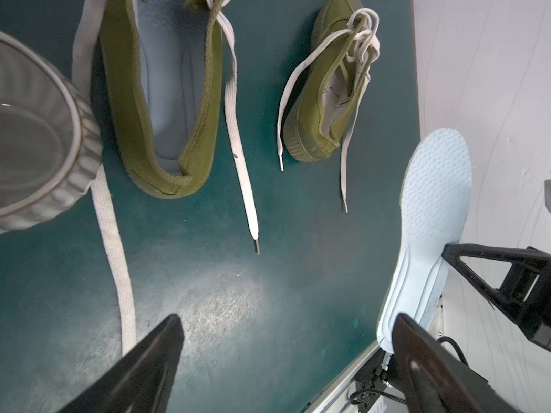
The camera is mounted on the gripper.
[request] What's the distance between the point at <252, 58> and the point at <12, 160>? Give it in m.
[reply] 0.232 meters
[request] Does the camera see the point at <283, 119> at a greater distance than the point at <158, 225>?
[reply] yes
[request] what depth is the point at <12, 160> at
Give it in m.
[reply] 0.164 meters
